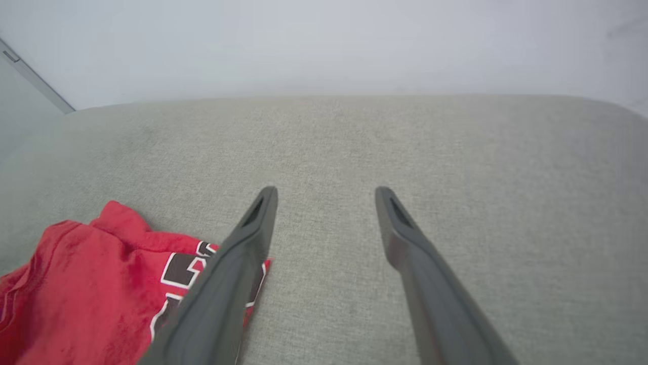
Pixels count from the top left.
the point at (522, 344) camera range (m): 0.16
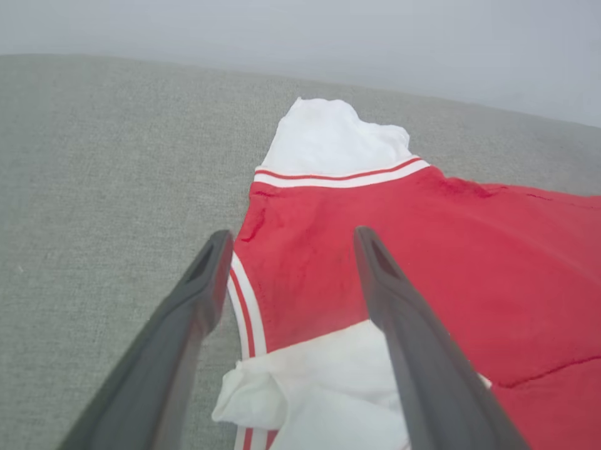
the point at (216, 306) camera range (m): 0.08
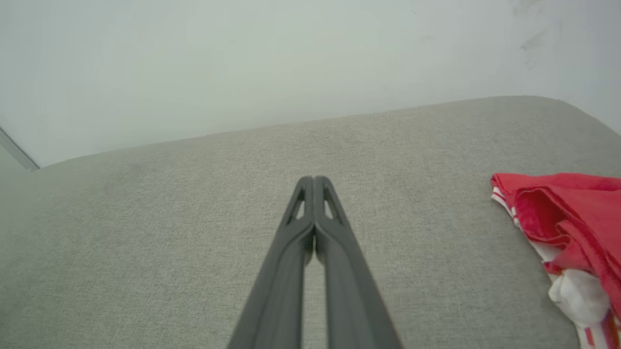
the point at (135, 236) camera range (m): 0.31
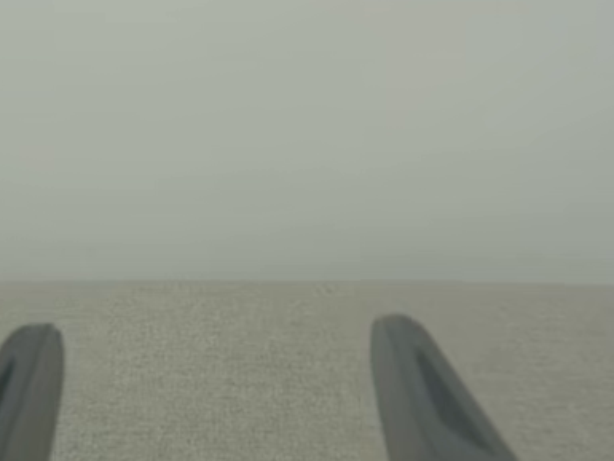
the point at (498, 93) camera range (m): 0.59
